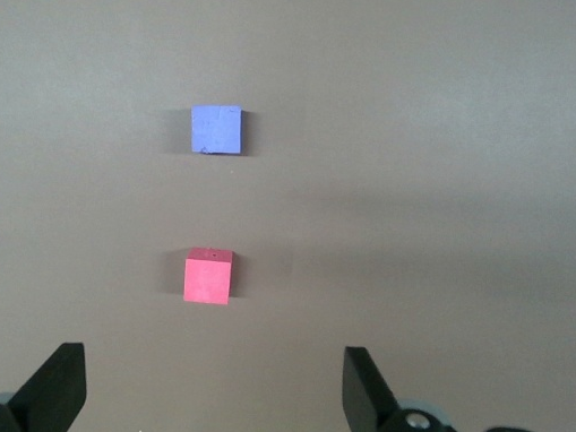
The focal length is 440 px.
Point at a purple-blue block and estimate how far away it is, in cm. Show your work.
Pixel: (217, 132)
Opposite edges: (190, 130), (242, 130)
Span in the image = 242 - 190 = 52 px
True span ~ 6.5 cm
Depth = focal length * true span / span in the image = 440 * 6.5 / 52 = 55.0 cm
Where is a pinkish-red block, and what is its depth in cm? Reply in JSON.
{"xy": [208, 274], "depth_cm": 58.1}
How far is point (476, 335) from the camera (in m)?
0.65
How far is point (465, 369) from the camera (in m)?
0.66
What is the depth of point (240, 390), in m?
0.67
